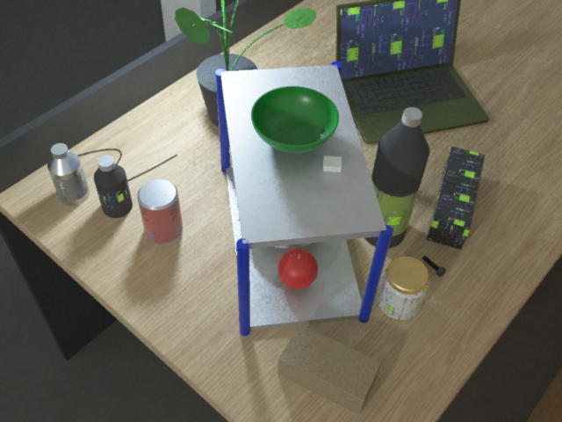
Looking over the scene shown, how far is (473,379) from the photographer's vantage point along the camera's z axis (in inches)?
72.92

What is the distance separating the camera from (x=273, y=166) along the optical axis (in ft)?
3.369

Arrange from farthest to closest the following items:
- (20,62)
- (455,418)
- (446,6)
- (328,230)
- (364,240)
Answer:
(20,62) > (455,418) > (446,6) > (364,240) > (328,230)

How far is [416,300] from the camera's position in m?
1.104

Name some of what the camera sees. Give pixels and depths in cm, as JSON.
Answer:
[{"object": "laptop", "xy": [403, 65], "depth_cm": 156.3}, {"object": "bowl", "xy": [294, 119], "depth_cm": 109.1}]

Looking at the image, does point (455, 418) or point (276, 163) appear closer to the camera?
point (276, 163)

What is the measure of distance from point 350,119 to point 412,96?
473mm

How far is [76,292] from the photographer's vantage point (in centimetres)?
170.1

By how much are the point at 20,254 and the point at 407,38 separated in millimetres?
1023

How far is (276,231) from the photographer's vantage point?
3.102 ft

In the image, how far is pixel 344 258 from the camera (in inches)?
47.96

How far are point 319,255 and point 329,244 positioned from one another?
0.033 meters

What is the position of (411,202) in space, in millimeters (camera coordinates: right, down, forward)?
(235, -15, 1161)

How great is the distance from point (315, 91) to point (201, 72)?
39.5cm

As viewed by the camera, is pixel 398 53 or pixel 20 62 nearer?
pixel 398 53

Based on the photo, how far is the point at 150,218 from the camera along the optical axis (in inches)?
46.56

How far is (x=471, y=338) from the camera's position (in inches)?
44.74

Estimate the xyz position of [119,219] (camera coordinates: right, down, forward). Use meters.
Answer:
(-0.319, 0.017, 1.279)
